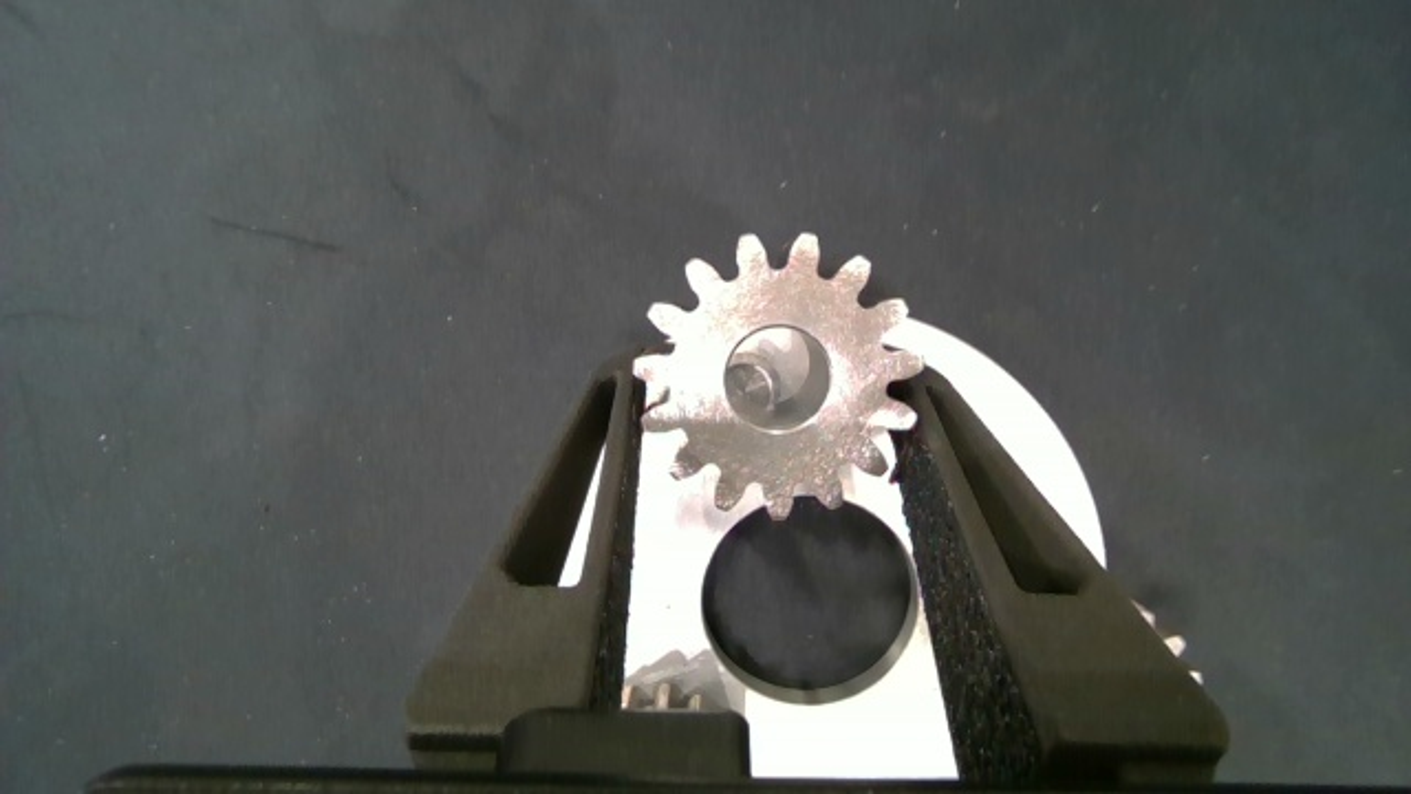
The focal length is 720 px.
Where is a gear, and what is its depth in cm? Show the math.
Location: (777, 406)
Endpoints: (747, 236), (806, 494)
Apparent size = √((806 − 747)² + (494 − 236)²) = 265 px
Real size ≈ 3.9 cm
Distance = focal length × real size / apparent size = 720 × 3.9 / 265 = 10.6 cm
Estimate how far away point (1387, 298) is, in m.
0.170
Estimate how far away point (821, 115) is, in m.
0.166
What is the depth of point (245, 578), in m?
0.174
